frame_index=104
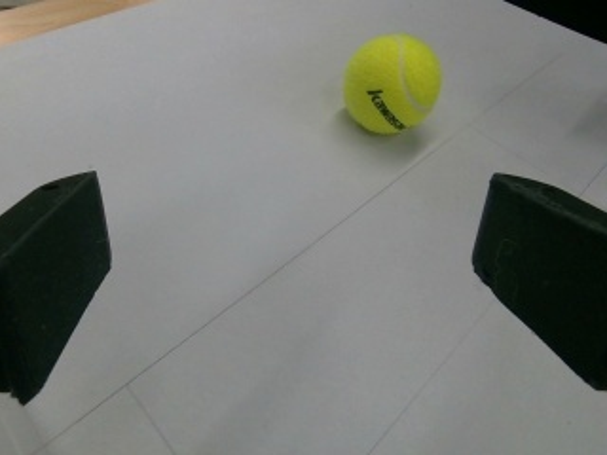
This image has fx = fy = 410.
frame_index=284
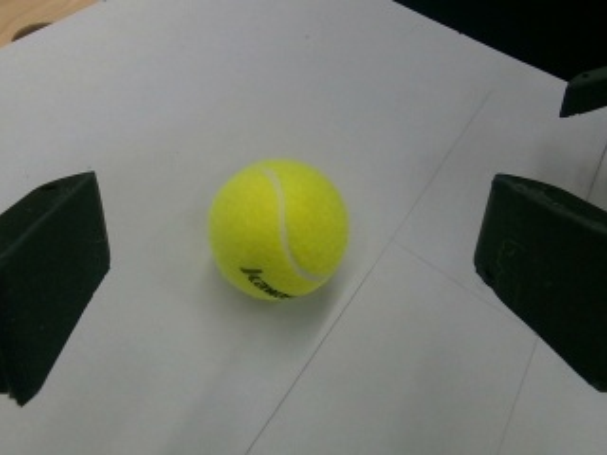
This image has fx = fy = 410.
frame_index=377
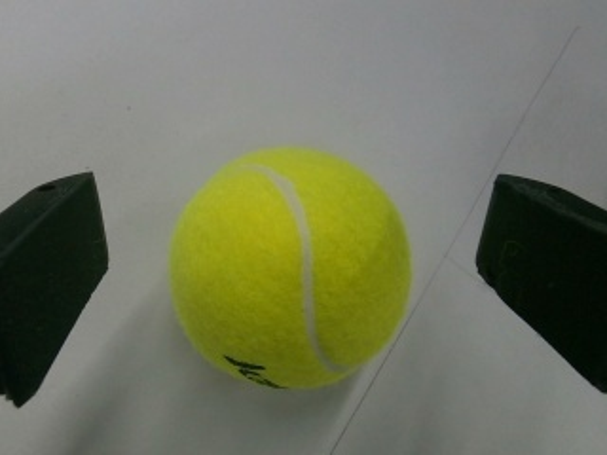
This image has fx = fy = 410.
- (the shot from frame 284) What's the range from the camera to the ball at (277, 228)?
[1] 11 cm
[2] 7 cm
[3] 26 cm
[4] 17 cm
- [4] 17 cm
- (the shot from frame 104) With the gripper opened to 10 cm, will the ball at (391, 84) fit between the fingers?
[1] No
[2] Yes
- [2] Yes
